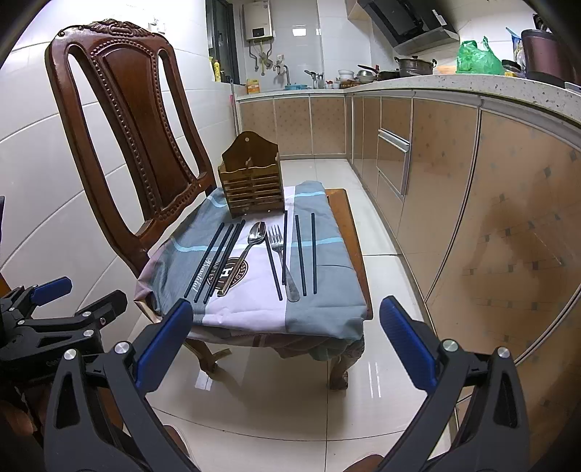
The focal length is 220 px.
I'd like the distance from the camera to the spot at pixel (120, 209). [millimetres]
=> ~723 millimetres
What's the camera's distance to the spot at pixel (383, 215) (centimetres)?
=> ~121.4 centimetres
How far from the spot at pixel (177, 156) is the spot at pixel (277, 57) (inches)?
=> ~102.3 inches
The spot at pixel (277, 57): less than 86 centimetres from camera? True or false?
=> false
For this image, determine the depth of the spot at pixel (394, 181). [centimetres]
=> ~96.2 centimetres
